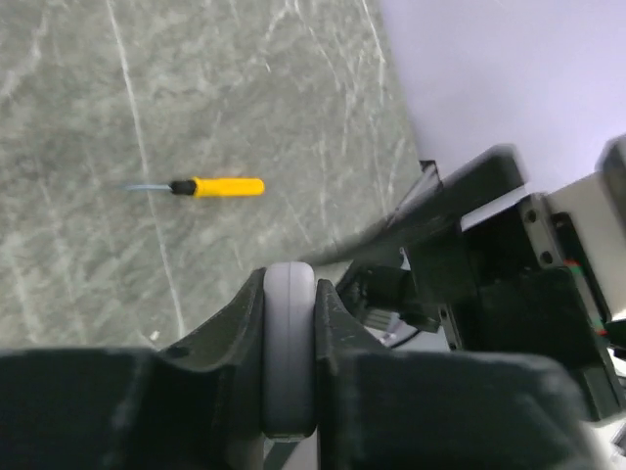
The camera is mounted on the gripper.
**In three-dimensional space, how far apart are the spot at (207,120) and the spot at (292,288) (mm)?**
Around 287 mm

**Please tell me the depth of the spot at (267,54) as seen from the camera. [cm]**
Around 40.4 cm

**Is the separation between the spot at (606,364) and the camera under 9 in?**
Yes

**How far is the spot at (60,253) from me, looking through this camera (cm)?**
Around 27.5 cm

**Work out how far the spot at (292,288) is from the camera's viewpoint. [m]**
Around 0.116 m

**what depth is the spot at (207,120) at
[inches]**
Around 14.1 in

